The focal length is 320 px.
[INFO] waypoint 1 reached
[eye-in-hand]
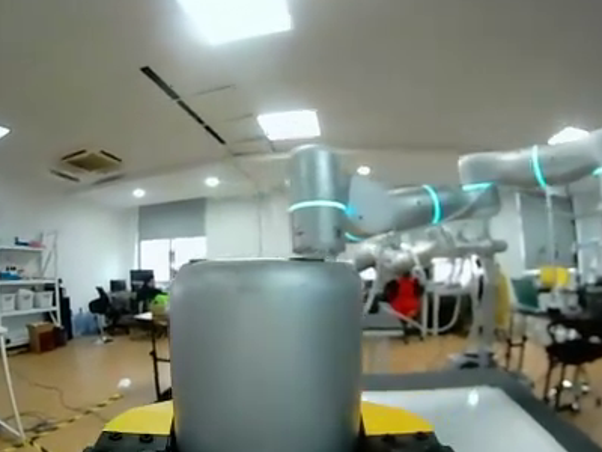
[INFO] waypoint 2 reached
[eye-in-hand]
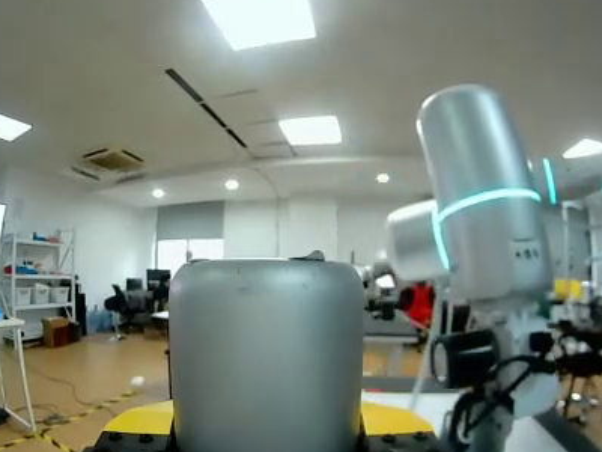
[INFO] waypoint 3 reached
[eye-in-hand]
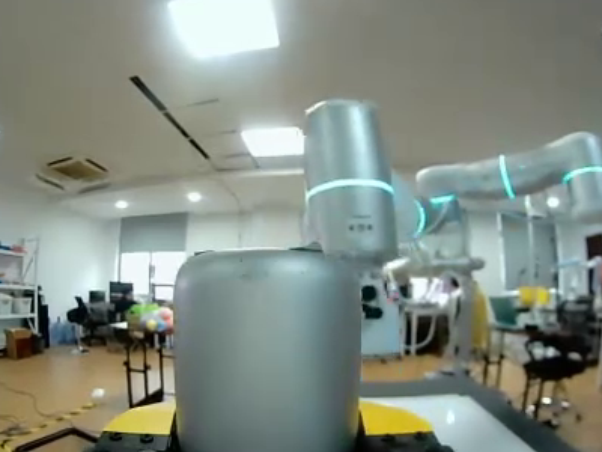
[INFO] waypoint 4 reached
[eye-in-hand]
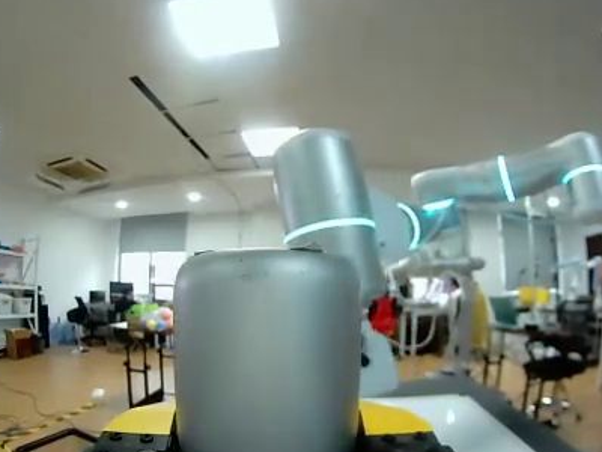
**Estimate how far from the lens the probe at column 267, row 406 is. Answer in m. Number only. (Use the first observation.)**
0.06

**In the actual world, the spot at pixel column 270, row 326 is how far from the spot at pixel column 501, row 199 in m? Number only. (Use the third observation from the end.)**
0.21

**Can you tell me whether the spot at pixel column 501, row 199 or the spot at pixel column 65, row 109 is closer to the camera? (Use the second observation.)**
spot at pixel column 501, row 199

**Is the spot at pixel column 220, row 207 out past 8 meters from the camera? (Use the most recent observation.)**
nope

